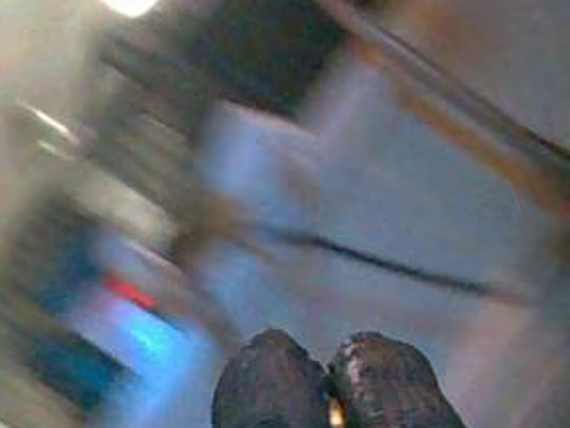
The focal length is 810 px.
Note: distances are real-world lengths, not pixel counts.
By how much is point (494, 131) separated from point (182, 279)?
0.25m

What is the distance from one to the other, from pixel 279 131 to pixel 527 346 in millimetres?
231

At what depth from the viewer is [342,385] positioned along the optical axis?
87mm

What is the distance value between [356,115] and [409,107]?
0.141 feet

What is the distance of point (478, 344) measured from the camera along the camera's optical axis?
1.891 feet

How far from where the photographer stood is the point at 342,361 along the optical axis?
0.09 metres

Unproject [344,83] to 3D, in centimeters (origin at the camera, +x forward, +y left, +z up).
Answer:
(61.3, -4.4, 9.4)

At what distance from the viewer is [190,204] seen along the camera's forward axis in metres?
0.55

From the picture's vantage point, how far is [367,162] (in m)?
0.60

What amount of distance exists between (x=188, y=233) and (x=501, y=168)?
0.24 m

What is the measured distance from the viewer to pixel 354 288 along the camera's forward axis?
0.57 meters

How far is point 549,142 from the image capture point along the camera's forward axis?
587 millimetres

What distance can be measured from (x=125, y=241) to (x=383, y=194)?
0.627 ft

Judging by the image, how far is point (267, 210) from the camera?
1.832ft

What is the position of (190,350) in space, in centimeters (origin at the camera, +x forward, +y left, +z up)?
(52.4, 6.3, -9.2)

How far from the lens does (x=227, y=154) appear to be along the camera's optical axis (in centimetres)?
53.6

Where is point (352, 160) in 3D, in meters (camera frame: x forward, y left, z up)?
(0.595, -0.049, 0.036)
